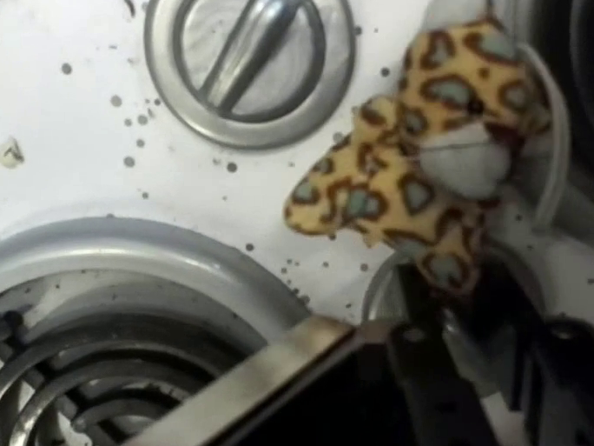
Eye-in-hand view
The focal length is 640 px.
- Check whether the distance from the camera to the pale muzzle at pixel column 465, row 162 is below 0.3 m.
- Yes
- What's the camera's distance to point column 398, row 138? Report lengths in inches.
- 6 in
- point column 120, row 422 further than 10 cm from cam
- Yes
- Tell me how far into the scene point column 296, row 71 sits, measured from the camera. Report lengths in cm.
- 16 cm
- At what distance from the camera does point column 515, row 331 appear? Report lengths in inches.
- 5 in
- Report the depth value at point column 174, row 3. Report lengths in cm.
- 16 cm
